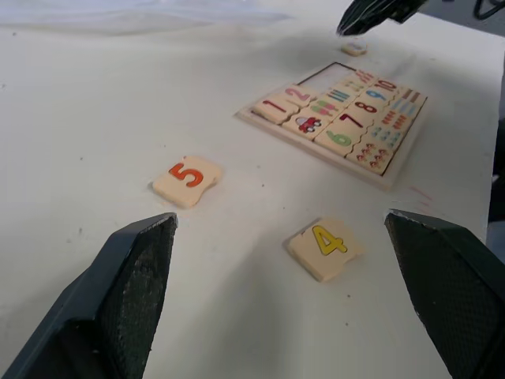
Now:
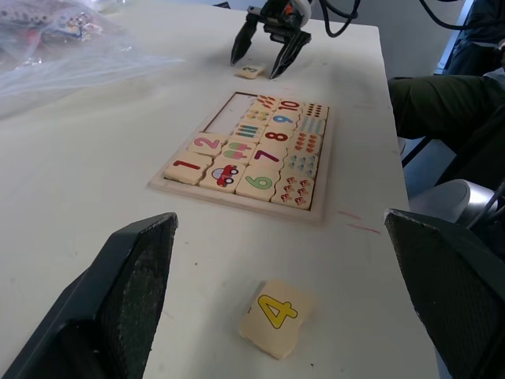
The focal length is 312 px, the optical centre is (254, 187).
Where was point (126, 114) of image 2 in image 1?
[229, 55]
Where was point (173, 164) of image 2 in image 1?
[263, 102]
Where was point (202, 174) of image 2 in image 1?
[287, 117]
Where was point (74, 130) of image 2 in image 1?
[182, 56]
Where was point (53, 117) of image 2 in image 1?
[167, 42]
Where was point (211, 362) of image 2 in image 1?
[257, 260]
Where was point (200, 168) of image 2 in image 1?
[286, 112]
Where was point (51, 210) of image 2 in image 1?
[151, 109]
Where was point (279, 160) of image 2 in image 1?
[363, 127]
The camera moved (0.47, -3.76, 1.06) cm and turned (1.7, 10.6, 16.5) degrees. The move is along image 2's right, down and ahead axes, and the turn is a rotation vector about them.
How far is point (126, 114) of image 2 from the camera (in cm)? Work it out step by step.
Same point in image 1: (229, 55)
Lens distortion: small
Without the rotation = (229, 55) rotated by (-1.7, -10.6, -16.5) degrees = (134, 81)
Disparity in y = 81 - 114 = -33 px
Pixels from centre = 81 - 187 = -106 px
Depth = (focal length * move down - pixels from centre * move ahead) / disparity = (312 * (-3.76) - (-106) * 1.06) / (-33) = (-1173.12 - (-112.36)) / (-33) = -1060.76 / (-33) = 32.1 cm
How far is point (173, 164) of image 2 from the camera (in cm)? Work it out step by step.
Same point in image 1: (263, 102)
Lens distortion: small
Without the rotation = (263, 102) rotated by (-1.7, -10.6, -16.5) degrees = (182, 120)
Disparity in y = 120 - 164 = -44 px
Pixels from centre = 120 - 187 = -67 px
Depth = (focal length * move down - pixels from centre * move ahead) / disparity = (312 * (-3.76) - (-67) * 1.06) / (-44) = (-1173.12 - (-71.02)) / (-44) = -1102.1 / (-44) = 25.0 cm
